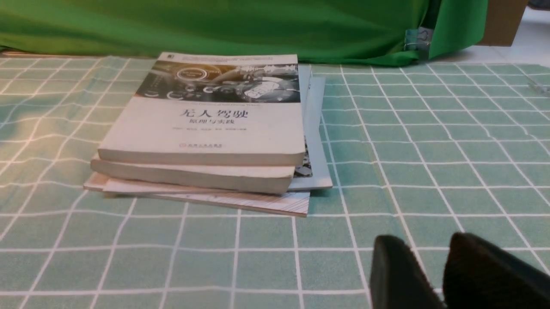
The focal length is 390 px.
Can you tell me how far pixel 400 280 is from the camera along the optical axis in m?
0.087

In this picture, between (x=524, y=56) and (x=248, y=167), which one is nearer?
(x=248, y=167)

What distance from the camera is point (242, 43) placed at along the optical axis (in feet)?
1.958

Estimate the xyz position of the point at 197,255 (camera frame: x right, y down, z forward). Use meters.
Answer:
(-0.063, 0.069, 0.286)

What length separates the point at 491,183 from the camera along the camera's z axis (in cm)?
35.2

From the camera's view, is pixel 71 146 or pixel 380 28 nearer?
pixel 71 146

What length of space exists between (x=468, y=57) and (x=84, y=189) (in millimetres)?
553

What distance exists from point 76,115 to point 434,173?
402mm

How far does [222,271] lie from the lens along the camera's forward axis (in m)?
0.274

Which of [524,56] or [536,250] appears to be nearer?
[536,250]

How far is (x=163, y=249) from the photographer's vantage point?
11.51 inches

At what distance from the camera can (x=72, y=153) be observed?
1.306 ft

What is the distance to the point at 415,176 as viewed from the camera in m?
0.361

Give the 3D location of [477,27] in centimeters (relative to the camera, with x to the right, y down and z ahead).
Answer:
(28.3, -19.6, 57.1)

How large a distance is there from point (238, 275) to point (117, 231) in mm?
108

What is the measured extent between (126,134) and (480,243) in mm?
325

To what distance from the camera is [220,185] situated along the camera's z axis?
33.5 centimetres

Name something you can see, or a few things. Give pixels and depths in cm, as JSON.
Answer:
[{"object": "books", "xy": [206, 128], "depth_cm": 36.3}]
